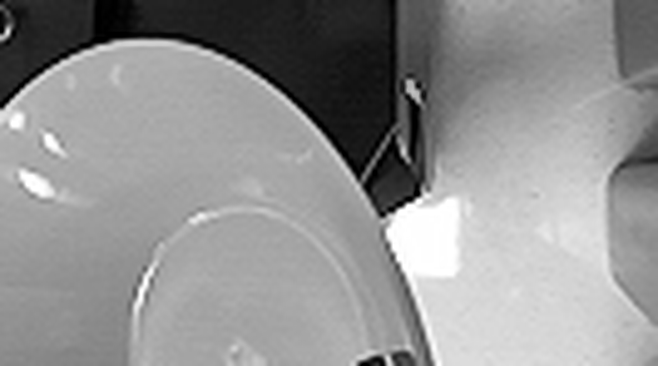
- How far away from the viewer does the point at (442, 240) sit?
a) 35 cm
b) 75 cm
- b
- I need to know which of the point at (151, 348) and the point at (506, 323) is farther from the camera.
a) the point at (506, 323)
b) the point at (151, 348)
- a
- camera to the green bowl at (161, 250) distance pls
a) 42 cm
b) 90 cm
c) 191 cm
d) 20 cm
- d
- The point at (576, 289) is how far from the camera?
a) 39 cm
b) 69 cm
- b
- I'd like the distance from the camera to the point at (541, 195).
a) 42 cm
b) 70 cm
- b
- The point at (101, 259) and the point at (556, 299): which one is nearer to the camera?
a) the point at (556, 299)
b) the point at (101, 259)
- b
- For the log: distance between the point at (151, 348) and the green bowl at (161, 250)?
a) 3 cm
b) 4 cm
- b
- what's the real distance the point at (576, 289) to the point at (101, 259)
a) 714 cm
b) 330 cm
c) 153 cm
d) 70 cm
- d
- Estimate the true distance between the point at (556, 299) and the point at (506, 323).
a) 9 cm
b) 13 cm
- a
